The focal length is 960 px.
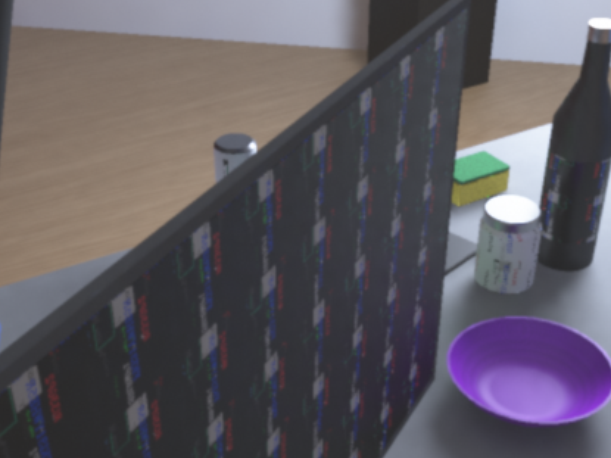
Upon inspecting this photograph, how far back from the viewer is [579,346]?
1017mm

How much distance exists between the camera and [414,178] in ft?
2.264

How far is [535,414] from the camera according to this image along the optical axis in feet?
3.151

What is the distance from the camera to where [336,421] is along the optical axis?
0.671m

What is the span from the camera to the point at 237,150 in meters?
1.179

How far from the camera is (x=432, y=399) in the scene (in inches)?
38.82

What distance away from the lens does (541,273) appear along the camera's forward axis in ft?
3.892

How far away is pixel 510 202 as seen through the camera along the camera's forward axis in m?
1.133

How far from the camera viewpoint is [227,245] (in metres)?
0.465
